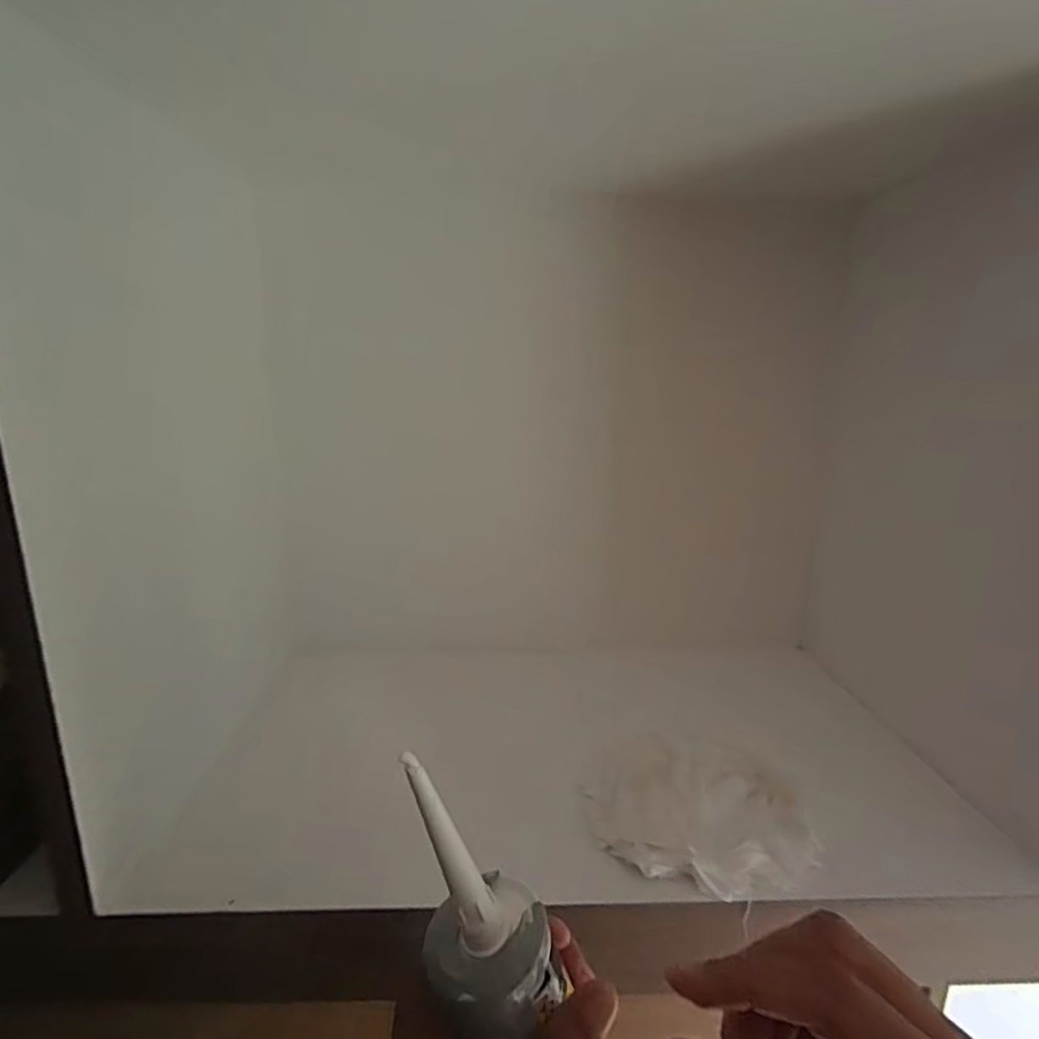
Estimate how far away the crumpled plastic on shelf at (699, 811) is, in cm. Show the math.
Edges: (583, 786), (818, 859)
True size ≈ 19.5 cm
Size in the image = √((818 − 583)² + (859 − 786)²) = 246 px
Focal length ≈ 590 px
Distance from the camera = focal length × true size ÷ size in the image = 590 × 19.5 ÷ 246 = 46.8 cm
